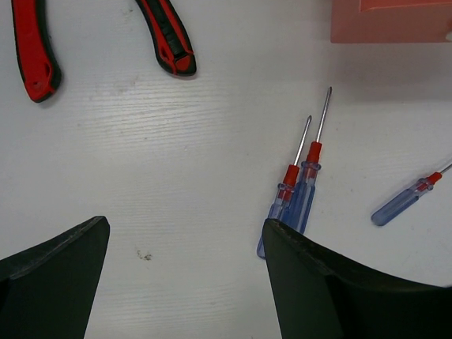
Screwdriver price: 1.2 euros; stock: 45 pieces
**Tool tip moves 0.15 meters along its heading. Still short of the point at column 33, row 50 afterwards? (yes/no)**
Yes.

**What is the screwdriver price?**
The screwdriver price is 1.2 euros.

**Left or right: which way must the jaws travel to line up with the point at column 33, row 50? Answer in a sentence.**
Measured against the claw, the point at column 33, row 50 lies left.

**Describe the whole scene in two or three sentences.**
Three screwdrivers with clear blue and red handles lie on a pale, scuffed surface, two of them side by side and one off to the right. Two red-and-black tools are partly visible at the upper left, and a reddish box-like object is at the top right. Two dark gripper fingers reach in from the bottom.

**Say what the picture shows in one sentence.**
A black gripper is over a pale surface with three blue-and-red screwdrivers, two red-and-black tools and part of a reddish box-like object.

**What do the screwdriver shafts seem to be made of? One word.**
Metal

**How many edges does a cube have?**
A cube has 12 edges.

